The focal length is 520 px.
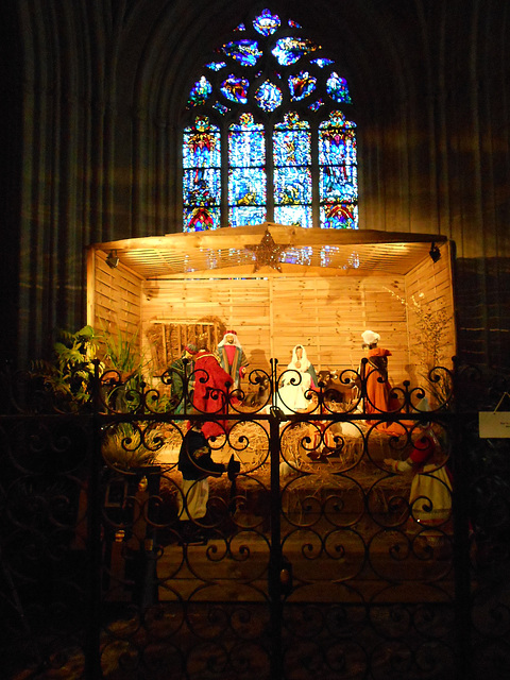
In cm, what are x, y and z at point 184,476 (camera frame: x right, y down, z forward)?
(-66, 128, 485)

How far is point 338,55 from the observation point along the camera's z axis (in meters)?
10.9

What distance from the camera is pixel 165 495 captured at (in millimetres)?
5883

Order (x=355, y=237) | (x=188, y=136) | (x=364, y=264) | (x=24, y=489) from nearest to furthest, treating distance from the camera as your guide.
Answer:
(x=24, y=489), (x=355, y=237), (x=364, y=264), (x=188, y=136)

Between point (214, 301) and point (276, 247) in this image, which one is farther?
point (214, 301)

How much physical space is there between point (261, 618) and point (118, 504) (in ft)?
5.18

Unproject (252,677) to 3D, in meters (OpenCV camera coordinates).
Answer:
(-0.02, 2.15, 3.30)

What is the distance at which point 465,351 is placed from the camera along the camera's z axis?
875 cm

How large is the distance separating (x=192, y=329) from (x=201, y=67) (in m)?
5.69

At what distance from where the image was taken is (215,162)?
10.9 meters

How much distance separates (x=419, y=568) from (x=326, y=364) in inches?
210

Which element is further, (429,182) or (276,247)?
(429,182)

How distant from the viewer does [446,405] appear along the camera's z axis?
350 centimetres

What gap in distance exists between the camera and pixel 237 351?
357 inches

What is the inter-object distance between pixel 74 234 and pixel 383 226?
5612 mm

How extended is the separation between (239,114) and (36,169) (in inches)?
185

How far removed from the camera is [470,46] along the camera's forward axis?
927 centimetres

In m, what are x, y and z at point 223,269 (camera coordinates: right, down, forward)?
(-0.59, -1.34, 9.82)

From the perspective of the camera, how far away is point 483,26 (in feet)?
30.4

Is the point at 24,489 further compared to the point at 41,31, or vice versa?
the point at 41,31

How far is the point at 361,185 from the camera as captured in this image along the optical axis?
10.4m

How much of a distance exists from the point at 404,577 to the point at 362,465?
8.34 ft

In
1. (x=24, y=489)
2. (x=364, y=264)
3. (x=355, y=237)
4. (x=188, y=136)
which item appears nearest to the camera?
(x=24, y=489)
